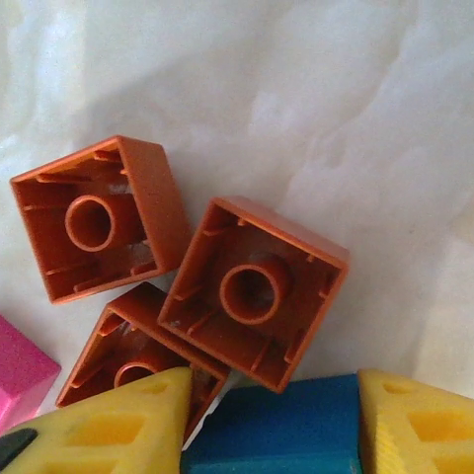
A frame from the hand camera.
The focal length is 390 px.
If the screen darkens row by row starting at the bottom, which of the blue lego near 296,432 or the orange lego near 102,209 goes dark first?
Options: the orange lego | the blue lego
Answer: the blue lego
If a robot asked for the leftmost of the orange lego near 102,209 and the blue lego near 296,432 picked the orange lego near 102,209, did it make a mistake?
Options: yes | no
Answer: no
Viewed in portrait after a clockwise quarter-turn, does the orange lego near 102,209 lie toward the top or bottom?
Options: top | bottom
Answer: top
Using screen coordinates where y increases downward, is the dy needed to move a cursor from the orange lego near 102,209 to the blue lego near 296,432 positive or negative?
Options: positive | negative
Answer: positive
